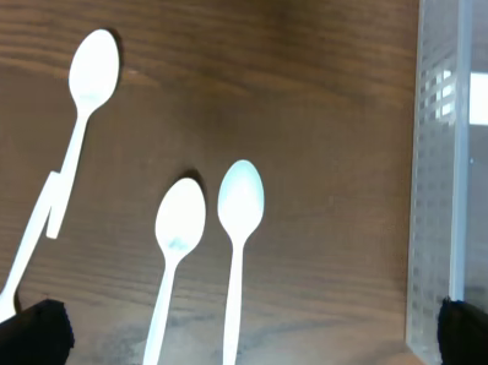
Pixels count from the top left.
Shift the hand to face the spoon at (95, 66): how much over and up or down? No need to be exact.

12 cm to the left and 2 cm up

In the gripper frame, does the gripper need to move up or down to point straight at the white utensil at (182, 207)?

Down

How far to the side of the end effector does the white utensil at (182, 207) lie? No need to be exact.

5 cm to the left

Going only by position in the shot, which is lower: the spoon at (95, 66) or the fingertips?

The fingertips

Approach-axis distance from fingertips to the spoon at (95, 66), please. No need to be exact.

Roughly 25 cm

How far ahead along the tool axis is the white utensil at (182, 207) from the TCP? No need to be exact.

Roughly 20 cm

